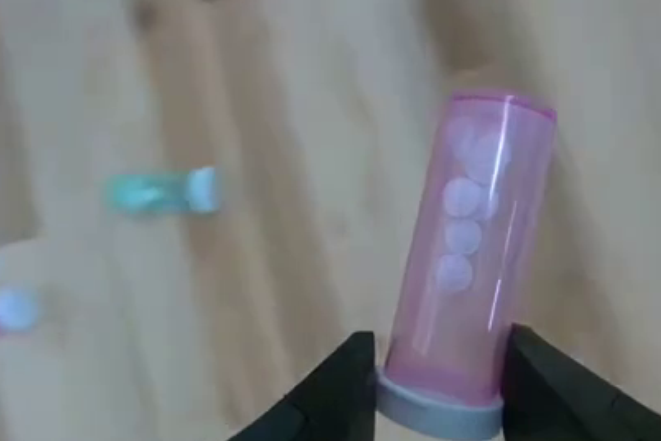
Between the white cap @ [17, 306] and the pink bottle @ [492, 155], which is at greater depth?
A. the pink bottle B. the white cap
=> B.
